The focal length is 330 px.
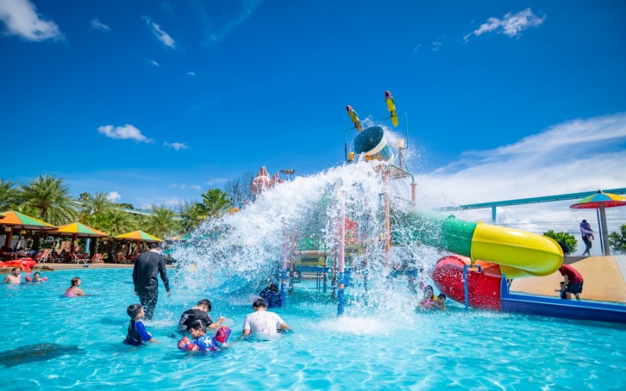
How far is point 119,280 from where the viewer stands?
1836cm

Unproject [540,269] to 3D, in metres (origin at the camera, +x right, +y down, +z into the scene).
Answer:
(6.16, 2.02, 8.95)

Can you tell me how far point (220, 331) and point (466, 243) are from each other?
280 inches

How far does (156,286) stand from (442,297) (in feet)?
26.1

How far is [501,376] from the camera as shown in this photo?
4.67 metres

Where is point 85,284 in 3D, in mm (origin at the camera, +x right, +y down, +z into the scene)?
(-10887, 4255, 15773)

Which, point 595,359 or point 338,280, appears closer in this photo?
point 595,359

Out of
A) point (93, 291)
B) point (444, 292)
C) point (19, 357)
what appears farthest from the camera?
point (93, 291)

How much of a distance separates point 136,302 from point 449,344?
9544 mm

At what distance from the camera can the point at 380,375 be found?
462cm

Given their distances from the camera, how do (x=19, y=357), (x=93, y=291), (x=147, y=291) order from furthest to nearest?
(x=93, y=291)
(x=147, y=291)
(x=19, y=357)

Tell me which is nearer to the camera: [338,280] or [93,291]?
[338,280]

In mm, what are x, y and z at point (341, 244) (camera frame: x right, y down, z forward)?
(708, 1224, 8297)

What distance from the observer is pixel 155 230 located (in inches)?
1442

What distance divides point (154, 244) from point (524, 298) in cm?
966

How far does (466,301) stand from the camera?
30.6 feet

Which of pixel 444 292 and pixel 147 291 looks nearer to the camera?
pixel 147 291

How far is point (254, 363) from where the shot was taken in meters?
5.05

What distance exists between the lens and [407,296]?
37.3ft

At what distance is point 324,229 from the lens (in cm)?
1085

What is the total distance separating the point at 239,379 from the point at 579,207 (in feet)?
54.1

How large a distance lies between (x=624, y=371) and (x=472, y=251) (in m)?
4.52

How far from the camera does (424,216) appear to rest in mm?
10500
